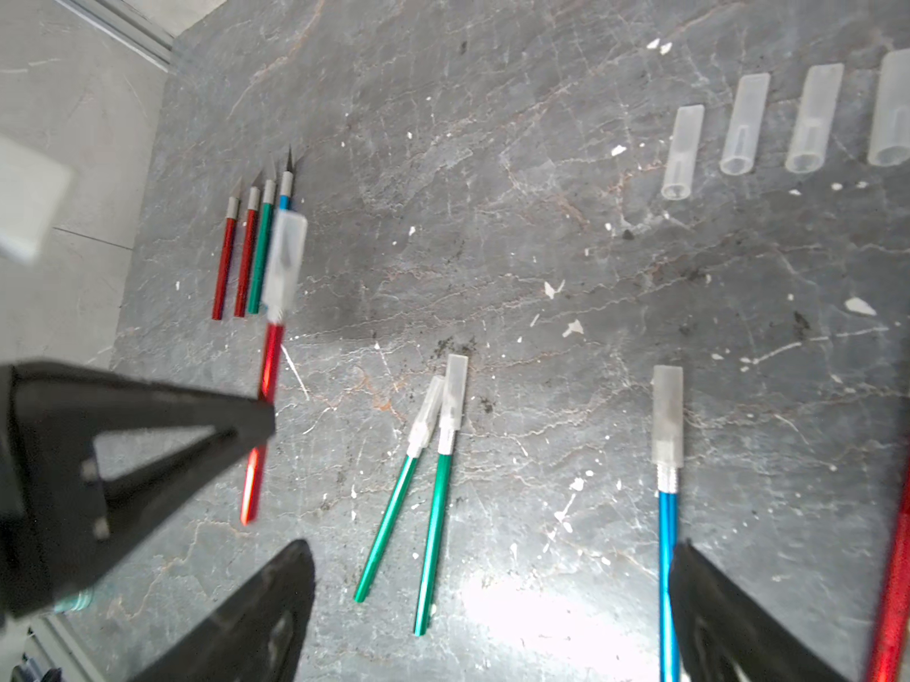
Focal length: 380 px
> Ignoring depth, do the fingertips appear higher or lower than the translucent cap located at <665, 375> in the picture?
Lower.
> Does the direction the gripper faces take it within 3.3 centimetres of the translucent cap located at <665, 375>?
No.
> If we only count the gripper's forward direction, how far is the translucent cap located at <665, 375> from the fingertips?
Approximately 86 millimetres.
